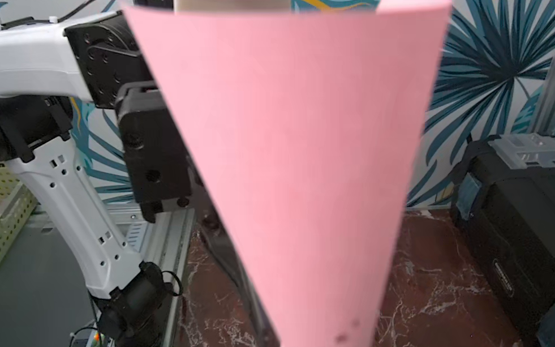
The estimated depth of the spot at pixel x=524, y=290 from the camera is 22.0 inches.
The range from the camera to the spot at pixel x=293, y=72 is 1.7 inches.
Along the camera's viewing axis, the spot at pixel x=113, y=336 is 20.6 inches out.
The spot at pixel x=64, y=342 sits 24.2 inches from the camera.
